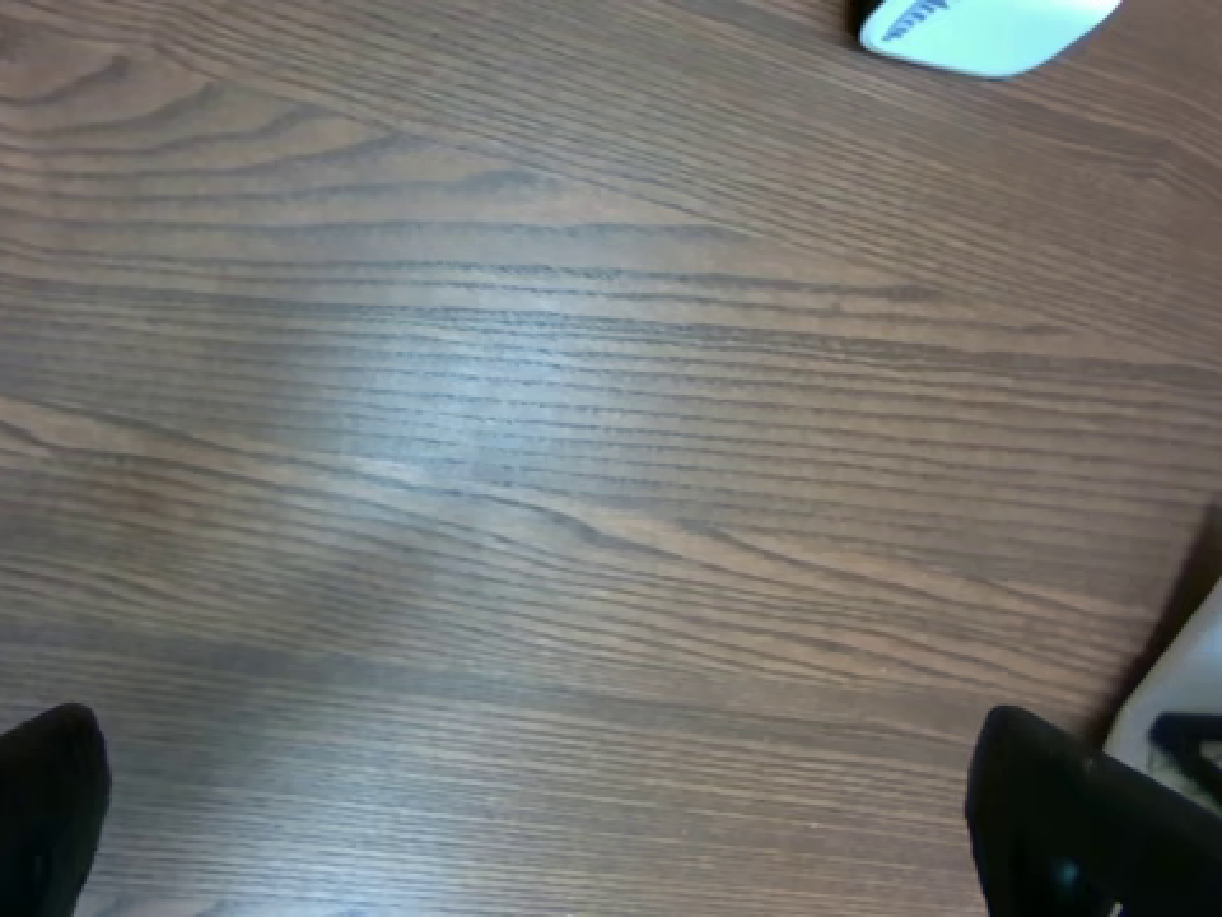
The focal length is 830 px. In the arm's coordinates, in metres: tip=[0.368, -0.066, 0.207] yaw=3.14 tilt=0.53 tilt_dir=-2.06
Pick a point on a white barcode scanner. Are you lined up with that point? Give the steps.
White barcode scanner: at (991, 39)
Where the gripper would land: (365, 554)
Offset right in the image: about 0.242 m
Offset up in the image: about 0.206 m
Image right, in the arm's axes = (cos(yaw), sin(yaw)) = (cos(3.14), sin(3.14)) = (-1.000, 0.002)
Image up, in the arm's axes = (-sin(yaw), cos(yaw)) = (-0.002, -1.000)
Move = offset right * image right + offset up * image up = 0.242 * (-1.000, 0.002) + 0.206 * (-0.002, -1.000) = (-0.242, -0.206) m
Target = tip + move = (0.368, -0.066) + (-0.242, -0.206) = (0.126, -0.272) m
Distance to move = sqrt((-0.242)^2 + (-0.206)^2) = 0.318 m
Lined up (within 0.02 m)? 0.318 >= 0.02, so no
